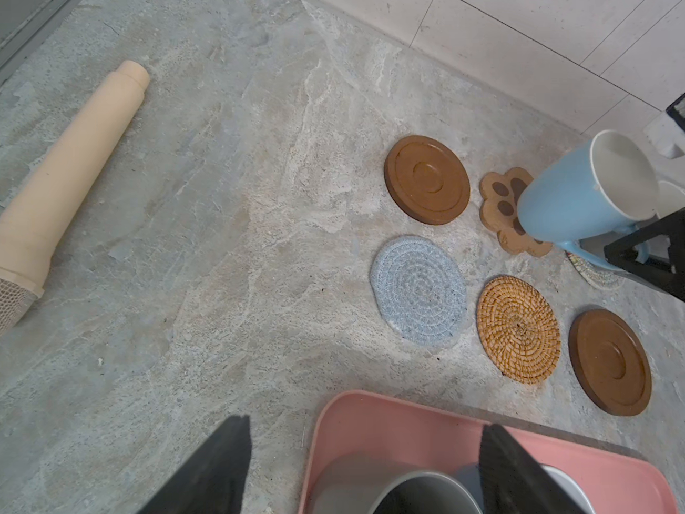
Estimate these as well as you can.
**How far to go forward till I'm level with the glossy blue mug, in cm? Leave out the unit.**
22.4

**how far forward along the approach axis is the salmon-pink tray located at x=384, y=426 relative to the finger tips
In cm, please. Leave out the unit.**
13.8

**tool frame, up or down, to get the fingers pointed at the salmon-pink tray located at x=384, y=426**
down

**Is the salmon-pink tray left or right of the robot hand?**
right

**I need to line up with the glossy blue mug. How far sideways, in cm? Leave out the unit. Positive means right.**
+20.2

